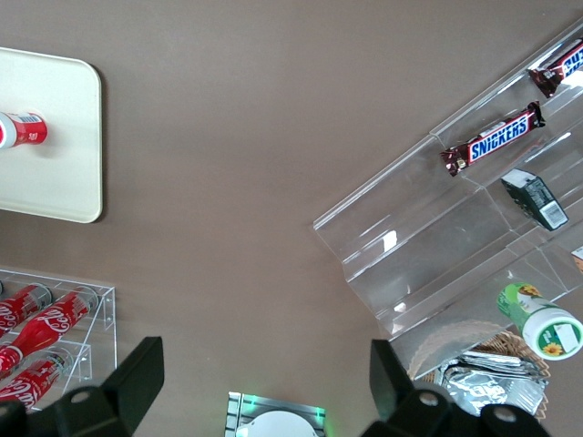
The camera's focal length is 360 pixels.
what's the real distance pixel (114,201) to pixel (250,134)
26.4 centimetres
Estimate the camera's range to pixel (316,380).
70.5 centimetres
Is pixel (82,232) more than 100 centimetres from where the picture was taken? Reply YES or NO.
NO
